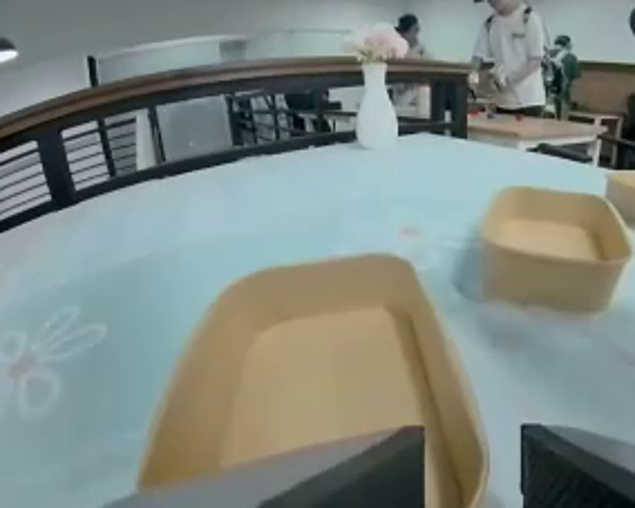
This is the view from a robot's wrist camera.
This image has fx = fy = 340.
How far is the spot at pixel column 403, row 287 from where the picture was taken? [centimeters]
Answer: 21.6cm or so.
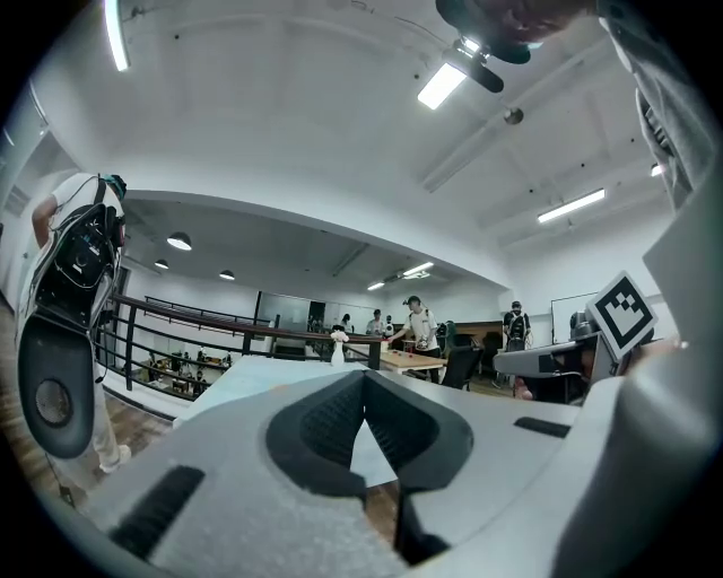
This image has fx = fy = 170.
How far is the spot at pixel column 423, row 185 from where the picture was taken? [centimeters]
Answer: 256.6cm or so.
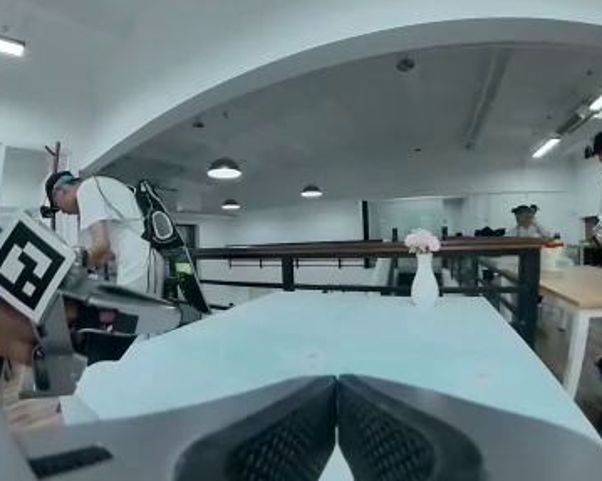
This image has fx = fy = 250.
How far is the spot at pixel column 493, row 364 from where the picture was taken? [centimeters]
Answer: 38.8cm or so.
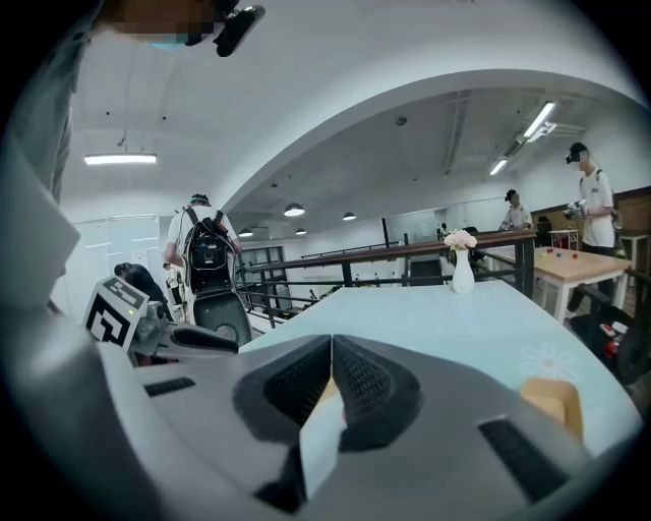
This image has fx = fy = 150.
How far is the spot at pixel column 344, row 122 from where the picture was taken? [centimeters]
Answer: 105.8cm or so.
